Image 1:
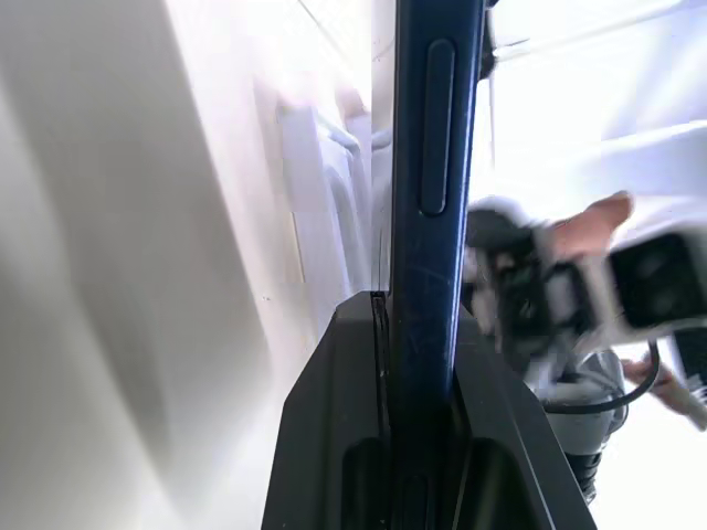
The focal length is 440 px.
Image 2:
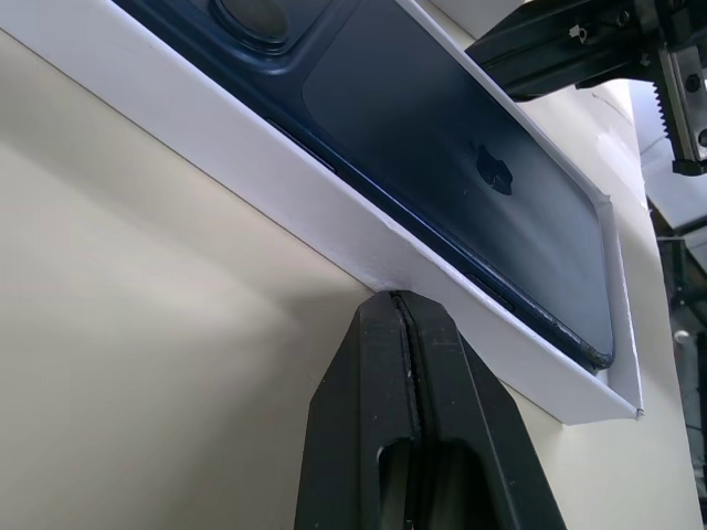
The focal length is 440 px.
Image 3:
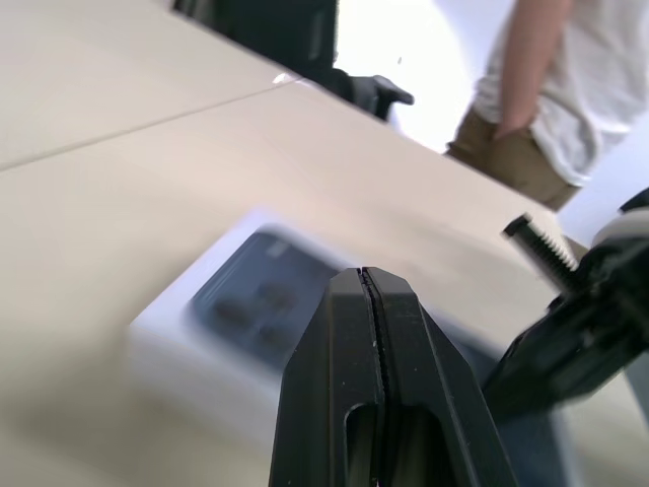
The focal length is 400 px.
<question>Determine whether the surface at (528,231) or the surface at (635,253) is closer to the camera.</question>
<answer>the surface at (635,253)</answer>
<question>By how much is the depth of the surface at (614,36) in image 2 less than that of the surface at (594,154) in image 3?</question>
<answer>76.0 centimeters</answer>
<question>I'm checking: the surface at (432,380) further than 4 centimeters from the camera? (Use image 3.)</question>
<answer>yep</answer>
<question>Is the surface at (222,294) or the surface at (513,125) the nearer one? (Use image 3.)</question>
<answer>the surface at (222,294)</answer>
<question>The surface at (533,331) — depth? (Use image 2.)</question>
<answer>roughly 10.0 centimeters</answer>
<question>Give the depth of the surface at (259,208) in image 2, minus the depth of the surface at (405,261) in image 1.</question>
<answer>3.5 centimeters</answer>
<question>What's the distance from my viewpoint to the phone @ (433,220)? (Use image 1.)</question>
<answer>roughly 6.0 centimeters</answer>
